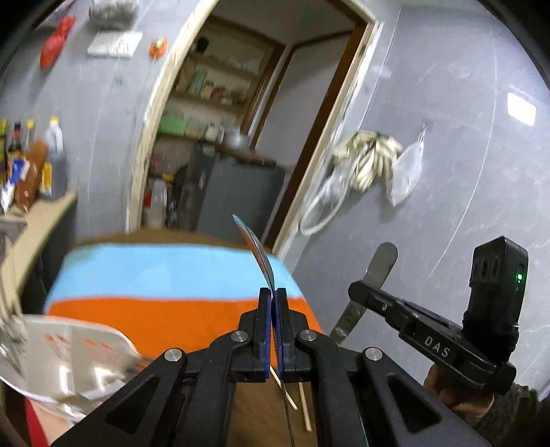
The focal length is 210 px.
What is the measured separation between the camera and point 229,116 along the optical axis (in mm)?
1785

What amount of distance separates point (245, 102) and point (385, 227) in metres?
1.754

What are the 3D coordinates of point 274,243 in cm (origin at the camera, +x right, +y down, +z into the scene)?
(1.6, 1.8, 111.4)

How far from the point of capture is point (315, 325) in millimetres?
425

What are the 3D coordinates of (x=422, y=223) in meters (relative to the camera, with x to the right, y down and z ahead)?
(0.539, -0.058, 0.614)

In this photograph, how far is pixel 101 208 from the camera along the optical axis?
1.808ft

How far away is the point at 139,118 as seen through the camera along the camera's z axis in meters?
0.478

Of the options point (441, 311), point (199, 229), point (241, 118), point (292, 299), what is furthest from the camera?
point (241, 118)

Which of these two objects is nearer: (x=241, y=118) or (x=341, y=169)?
(x=341, y=169)

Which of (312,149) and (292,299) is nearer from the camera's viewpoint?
(292,299)

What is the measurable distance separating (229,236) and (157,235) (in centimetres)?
88.6

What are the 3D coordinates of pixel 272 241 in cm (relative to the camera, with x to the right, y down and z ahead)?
(0.5, 0.7, 112.7)

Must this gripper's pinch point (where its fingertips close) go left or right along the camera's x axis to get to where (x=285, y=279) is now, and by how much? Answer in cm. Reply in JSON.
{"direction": "right", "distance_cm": 3.5}

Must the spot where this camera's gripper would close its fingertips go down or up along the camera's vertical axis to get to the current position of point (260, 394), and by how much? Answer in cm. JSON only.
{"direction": "down", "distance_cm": 18.3}

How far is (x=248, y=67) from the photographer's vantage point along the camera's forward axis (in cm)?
148.2

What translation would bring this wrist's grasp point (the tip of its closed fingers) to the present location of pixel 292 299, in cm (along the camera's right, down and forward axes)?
(4.9, 10.3, 34.7)

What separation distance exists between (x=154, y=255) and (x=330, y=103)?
94.7cm

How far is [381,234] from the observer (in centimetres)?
75.8

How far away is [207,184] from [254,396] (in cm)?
104.1

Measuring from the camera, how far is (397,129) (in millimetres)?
681

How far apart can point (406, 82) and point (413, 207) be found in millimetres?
592

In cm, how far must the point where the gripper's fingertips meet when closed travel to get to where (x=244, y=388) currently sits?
20.9

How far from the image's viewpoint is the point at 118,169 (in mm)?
526

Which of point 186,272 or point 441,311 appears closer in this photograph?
point 186,272

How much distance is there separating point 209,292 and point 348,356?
348 millimetres

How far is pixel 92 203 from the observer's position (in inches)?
20.56

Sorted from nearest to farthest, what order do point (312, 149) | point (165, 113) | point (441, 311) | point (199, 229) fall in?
point (441, 311) < point (312, 149) < point (199, 229) < point (165, 113)
